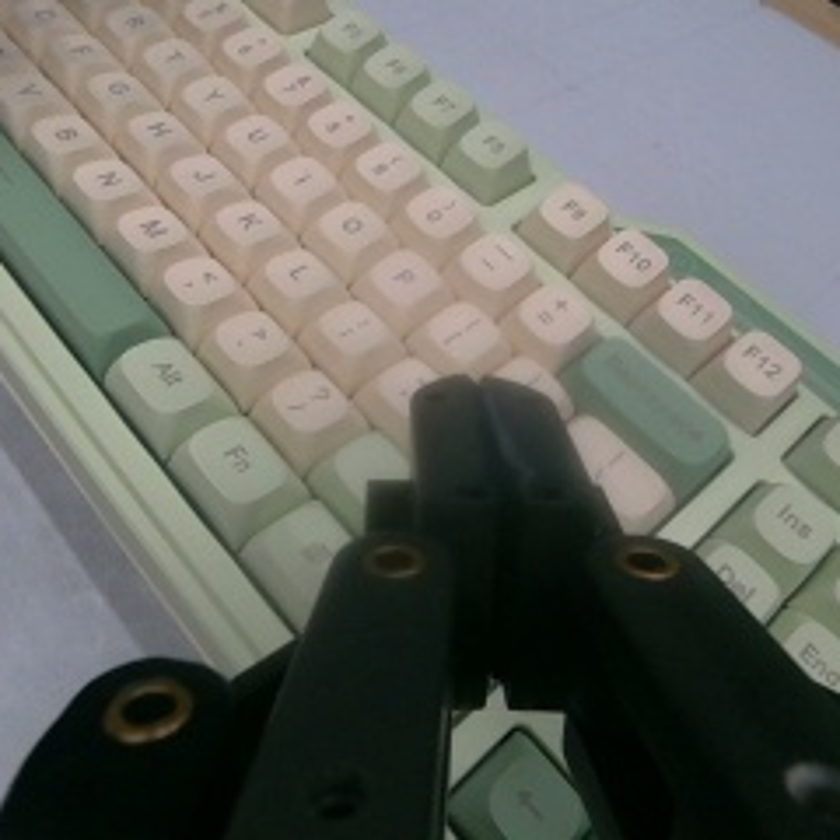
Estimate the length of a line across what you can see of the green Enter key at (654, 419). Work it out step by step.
Actual size ~ 3.6 cm
Endpoints: (585, 353), (711, 474)
Size in pixels = sqrt((711 - 585)**2 + (474 - 353)**2) = 175 px
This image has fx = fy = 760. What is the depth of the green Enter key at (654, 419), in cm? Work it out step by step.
Depth = focal length * actual size / size in pixels = 760 * 3.6 / 175 = 15.6 cm
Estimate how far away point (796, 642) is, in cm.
13.7
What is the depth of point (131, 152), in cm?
18.5
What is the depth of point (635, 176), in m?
0.265
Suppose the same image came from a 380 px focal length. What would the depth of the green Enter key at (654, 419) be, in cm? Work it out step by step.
Depth = focal length * actual size / size in pixels = 380 * 3.6 / 175 = 7.8 cm
